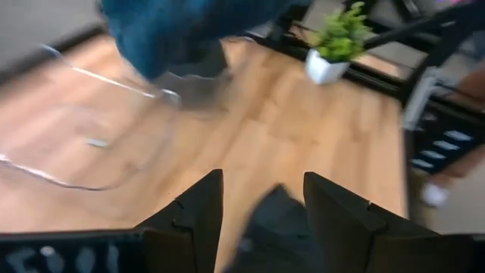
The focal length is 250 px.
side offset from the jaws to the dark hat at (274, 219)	Right 3.0 cm.
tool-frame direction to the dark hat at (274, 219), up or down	Down.
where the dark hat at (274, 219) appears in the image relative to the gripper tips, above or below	Below.
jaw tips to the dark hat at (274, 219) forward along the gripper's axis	18.1 cm.
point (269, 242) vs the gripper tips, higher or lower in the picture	Lower.
